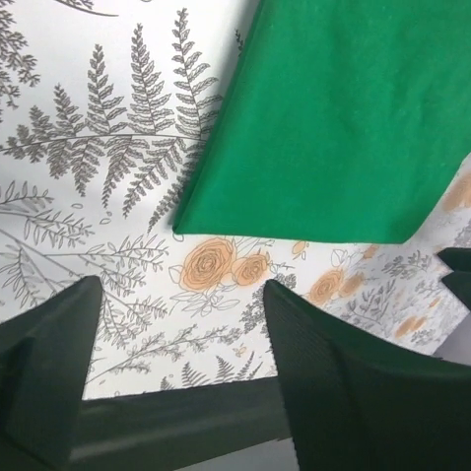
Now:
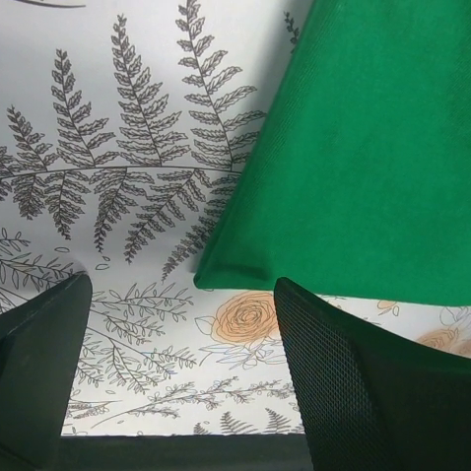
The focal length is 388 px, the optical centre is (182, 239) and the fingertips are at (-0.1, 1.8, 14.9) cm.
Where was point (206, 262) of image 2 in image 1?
[182, 214]
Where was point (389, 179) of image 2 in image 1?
[299, 143]
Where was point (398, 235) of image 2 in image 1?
[305, 186]
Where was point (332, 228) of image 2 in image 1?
[264, 183]
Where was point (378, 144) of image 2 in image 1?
[292, 118]
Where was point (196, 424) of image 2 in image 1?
[163, 378]
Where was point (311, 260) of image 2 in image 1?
[253, 208]
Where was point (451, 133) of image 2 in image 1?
[331, 111]
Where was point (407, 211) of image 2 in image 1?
[308, 170]
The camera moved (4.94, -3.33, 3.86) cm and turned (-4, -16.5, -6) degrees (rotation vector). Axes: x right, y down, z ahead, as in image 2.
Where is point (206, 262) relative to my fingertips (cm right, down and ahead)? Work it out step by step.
Same point in image 1: (182, 214)
Lens distortion: small
Corrected for the turn = (182, 214) rotated by (4, 16.5, 6) degrees = (301, 191)
Shift in x = 301 − 206 = 95 px
Pixels from centre = 301 − 182 = 119 px
Depth = (focal length × move right − pixels from centre × move ahead) / shift = (388 × 4.94 − 119 × 3.86) / 95 = (1916.72 − 459.34) / 95 = 1457.38 / 95 = 15.3 cm
Right of the camera = (x − centre x) × depth / focal length = (206 − 182) × 15.3 / 388 = 0.9 cm
Down from the camera = (y − centre y) × depth / focal length = (262 − 239) × 15.3 / 388 = 0.9 cm
Offset = (right, down, depth) − fingertips = (0.9, 0.9, 15.3) − (-0.1, 1.8, 14.9) = (1.0, -0.9, 0.4) cm
Between the fingers? maybe
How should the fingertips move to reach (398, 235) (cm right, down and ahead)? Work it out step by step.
Same point in image 1: (305, 186)
Lens distortion: small
Corrected for the turn = (305, 186) rotated by (4, 16.5, 6) degrees = (455, 169)
Shift in y = 169 − 235 = -66 px
Pixels from centre = 169 − 239 = -70 px
Depth = (focal length × move down − pixels from centre × move ahead) / shift = (388 × (-3.33) − (-70) × 3.86) / (-66) = (-1292.04 − (-270.2)) / (-66) = -1021.84 / (-66) = 15.5 cm
Right of the camera = (x − centre x) × depth / focal length = (398 − 182) × 15.5 / 388 = 8.6 cm
Down from the camera = (y − centre y) × depth / focal length = (235 − 239) × 15.5 / 388 = -0.2 cm
Offset = (right, down, depth) − fingertips = (8.6, -0.2, 15.5) − (-0.1, 1.8, 14.9) = (8.7, -2.0, 0.6) cm
Between the fingers? no
